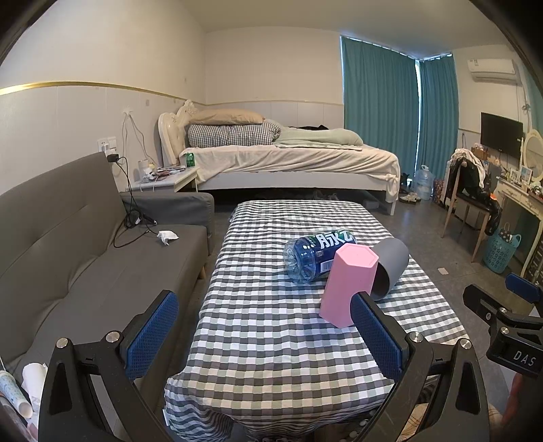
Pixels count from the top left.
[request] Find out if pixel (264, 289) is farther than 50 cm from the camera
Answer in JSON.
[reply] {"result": false}
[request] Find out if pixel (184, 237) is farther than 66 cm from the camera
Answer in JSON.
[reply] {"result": true}
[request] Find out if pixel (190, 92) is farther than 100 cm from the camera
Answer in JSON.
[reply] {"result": true}
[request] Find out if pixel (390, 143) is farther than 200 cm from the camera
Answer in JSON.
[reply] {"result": true}
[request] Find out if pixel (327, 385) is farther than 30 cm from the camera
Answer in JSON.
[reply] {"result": false}
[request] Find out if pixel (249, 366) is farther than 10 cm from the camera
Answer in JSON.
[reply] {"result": true}
